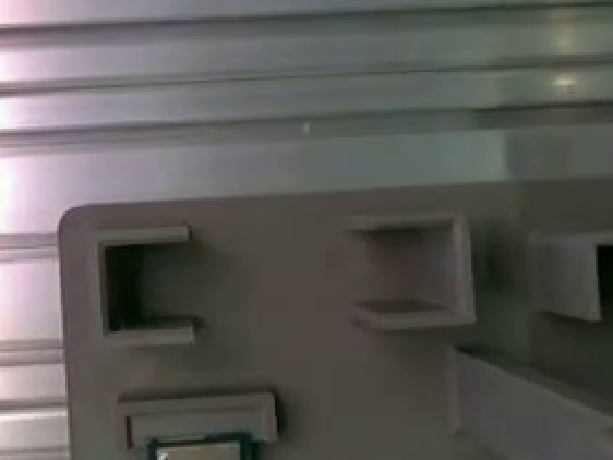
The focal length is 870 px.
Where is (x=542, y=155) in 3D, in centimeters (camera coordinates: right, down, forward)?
(9.1, -2.9, 34.9)

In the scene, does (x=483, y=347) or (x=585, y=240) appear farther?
(x=483, y=347)

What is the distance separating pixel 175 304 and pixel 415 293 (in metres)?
0.09

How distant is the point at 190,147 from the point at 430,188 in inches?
3.65

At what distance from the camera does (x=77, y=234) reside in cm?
31.4

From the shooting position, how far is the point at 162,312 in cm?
31.9

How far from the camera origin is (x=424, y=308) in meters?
0.31

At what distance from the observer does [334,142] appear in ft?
1.10

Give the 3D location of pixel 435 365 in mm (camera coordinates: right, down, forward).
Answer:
(47, 50, 336)

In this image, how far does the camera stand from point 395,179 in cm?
33.9

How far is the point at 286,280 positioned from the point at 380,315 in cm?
4.4

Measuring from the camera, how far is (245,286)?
1.064ft

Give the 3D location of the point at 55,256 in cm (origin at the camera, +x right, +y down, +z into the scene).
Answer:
(-9.5, 1.0, 32.0)

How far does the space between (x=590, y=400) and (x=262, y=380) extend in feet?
0.40

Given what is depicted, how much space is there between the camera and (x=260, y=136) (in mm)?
332

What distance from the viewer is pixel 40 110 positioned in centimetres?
31.8

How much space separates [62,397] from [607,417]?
0.19 metres

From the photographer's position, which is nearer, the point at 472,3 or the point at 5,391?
the point at 5,391

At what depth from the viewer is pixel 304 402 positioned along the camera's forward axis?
0.33 m

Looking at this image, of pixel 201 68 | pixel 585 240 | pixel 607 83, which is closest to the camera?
pixel 585 240

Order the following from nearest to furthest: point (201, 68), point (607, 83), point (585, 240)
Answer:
point (585, 240), point (201, 68), point (607, 83)

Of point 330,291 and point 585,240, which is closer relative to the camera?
point 585,240

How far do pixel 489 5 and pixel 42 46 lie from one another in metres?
0.17
